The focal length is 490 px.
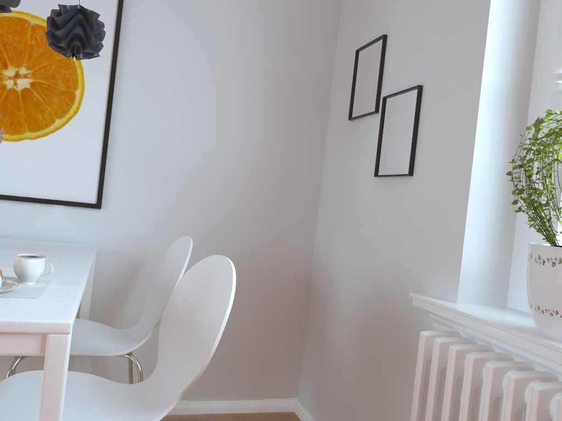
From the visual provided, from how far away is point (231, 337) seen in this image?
7.80 feet

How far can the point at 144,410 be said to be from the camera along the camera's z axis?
1313 mm

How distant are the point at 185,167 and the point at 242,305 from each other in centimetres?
73

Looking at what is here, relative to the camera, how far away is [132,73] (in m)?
2.19

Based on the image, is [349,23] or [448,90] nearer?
[448,90]

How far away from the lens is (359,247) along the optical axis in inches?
80.3

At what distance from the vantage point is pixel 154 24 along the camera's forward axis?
221 cm

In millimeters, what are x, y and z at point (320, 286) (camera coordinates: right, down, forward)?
(264, 398, 2362)

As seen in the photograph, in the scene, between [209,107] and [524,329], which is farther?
[209,107]

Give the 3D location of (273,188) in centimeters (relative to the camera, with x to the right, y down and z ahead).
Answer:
(4, -8, 241)

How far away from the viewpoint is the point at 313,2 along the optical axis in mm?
2436

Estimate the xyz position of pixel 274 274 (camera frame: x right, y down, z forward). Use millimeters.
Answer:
(41, 347, 2430)

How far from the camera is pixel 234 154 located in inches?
92.3

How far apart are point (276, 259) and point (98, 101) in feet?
3.65

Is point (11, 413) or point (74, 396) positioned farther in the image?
point (74, 396)

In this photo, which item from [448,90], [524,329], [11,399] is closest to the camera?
[524,329]

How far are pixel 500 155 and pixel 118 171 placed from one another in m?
1.55

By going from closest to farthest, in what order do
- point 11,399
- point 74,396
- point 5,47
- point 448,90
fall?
1. point 11,399
2. point 74,396
3. point 448,90
4. point 5,47

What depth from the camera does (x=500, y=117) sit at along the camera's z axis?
1461mm

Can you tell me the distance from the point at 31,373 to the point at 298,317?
136 centimetres

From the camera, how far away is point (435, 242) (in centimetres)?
156

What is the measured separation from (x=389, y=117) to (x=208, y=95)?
0.87m

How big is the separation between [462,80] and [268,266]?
129 centimetres
